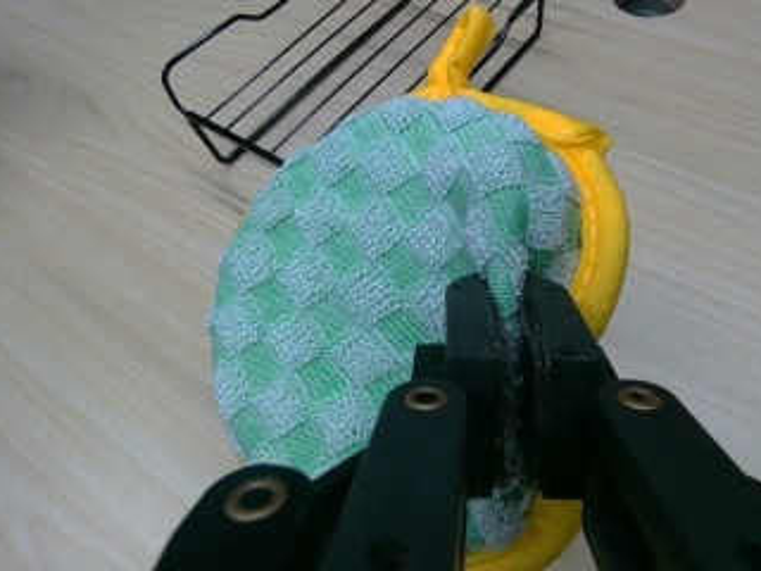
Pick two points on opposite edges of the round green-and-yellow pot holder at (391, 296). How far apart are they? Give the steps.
Actual span ≈ 12.9 cm
Edge pixels: (226, 425), (588, 127)
Span in the image = sqrt((588 - 226)^2 + (425 - 127)^2) = 469 px
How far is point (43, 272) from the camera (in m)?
0.291
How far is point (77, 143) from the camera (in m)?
0.340
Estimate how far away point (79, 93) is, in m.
0.366
